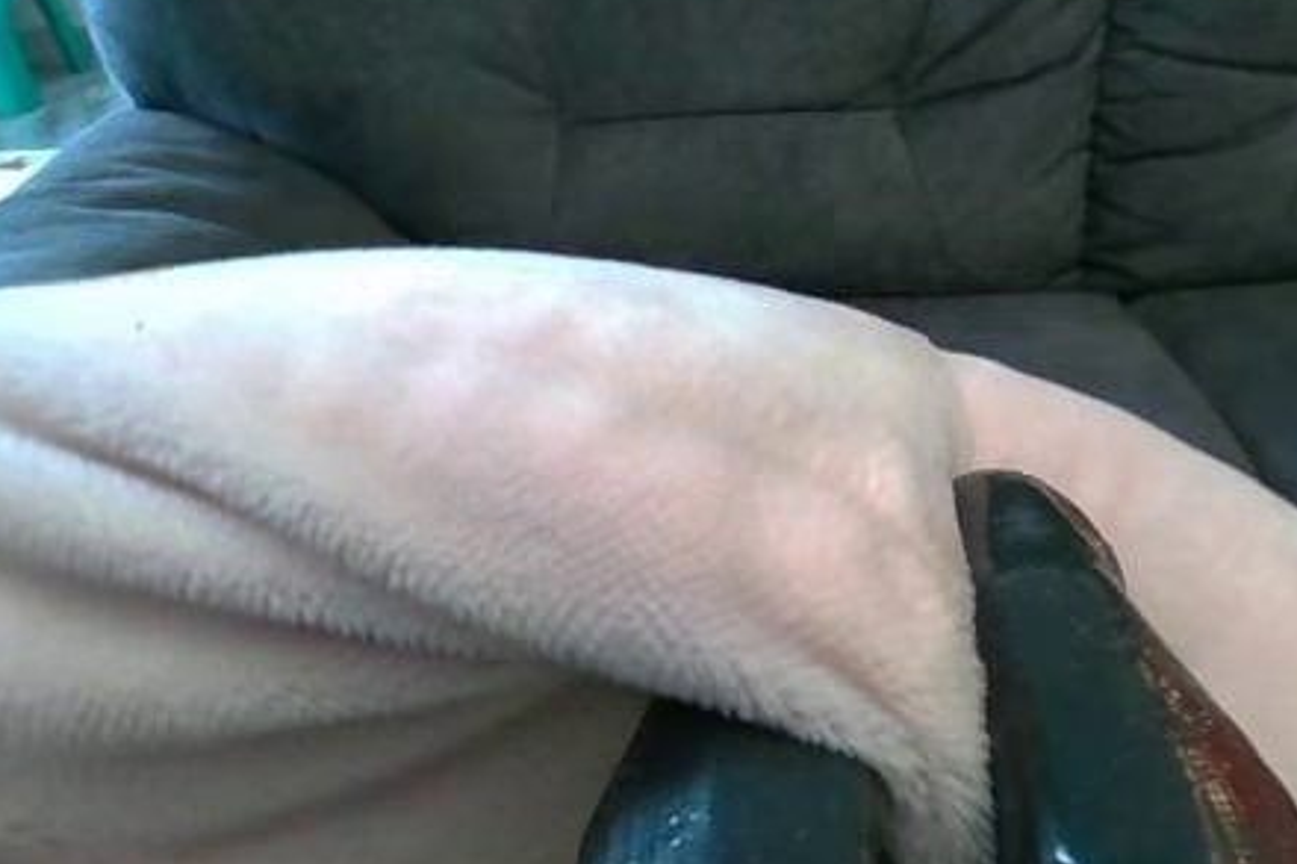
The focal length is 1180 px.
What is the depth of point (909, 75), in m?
0.80
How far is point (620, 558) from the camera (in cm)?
6.2
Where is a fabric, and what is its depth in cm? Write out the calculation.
Position in the image: (788, 98)
Edge pixels: (137, 100), (1089, 100)
Size in pixels = 1089 − 137 = 952 px
True size ≈ 65.6 cm
Distance = focal length × true size / size in pixels = 1180 × 65.6 / 952 = 81.3 cm
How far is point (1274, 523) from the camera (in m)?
0.10
